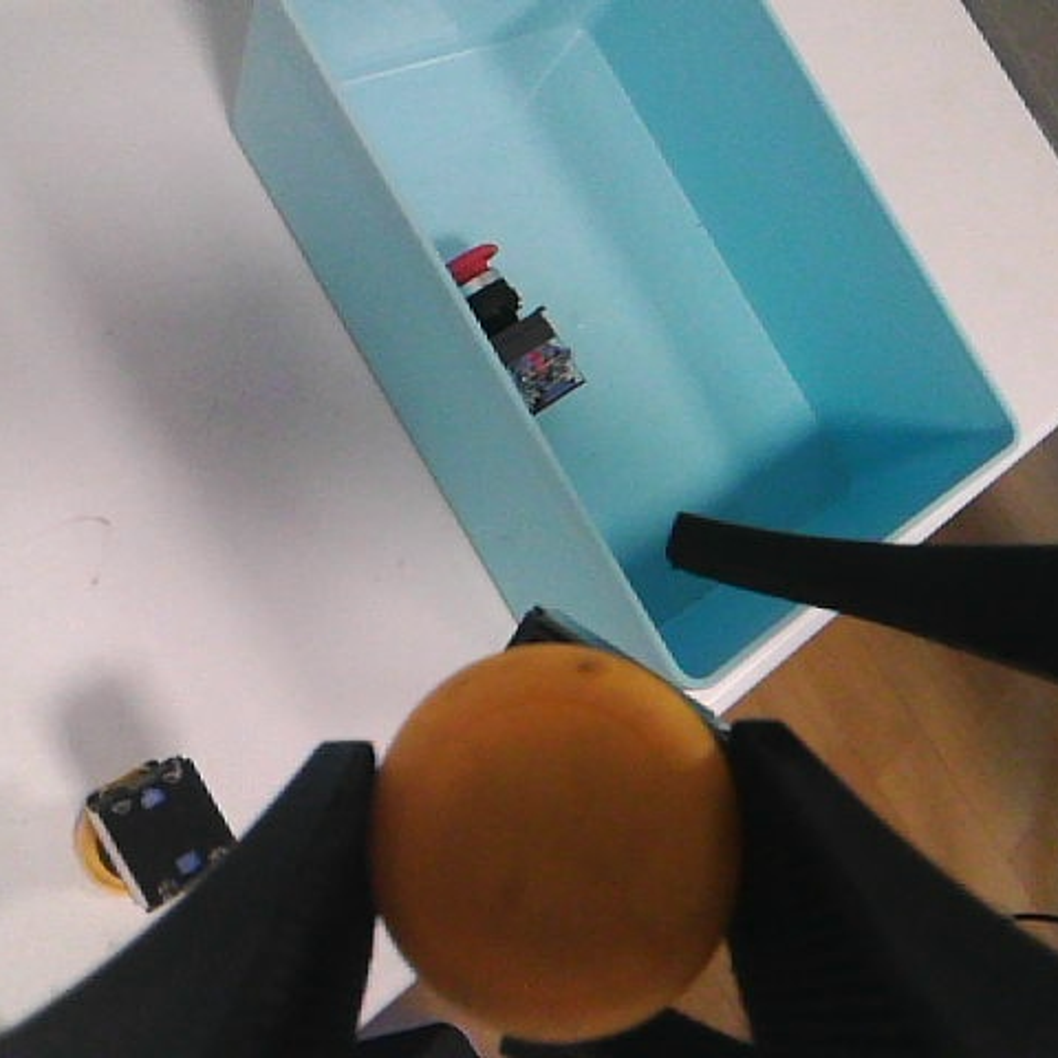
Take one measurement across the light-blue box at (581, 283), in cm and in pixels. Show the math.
Actual span: about 24.5 cm
Edge pixels: (389, 396), (840, 133)
Span in the image = sqrt((840 - 389)^2 + (396 - 133)^2) = 522 px
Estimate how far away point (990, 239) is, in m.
0.695
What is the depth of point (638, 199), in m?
0.559
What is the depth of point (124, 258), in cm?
42.8
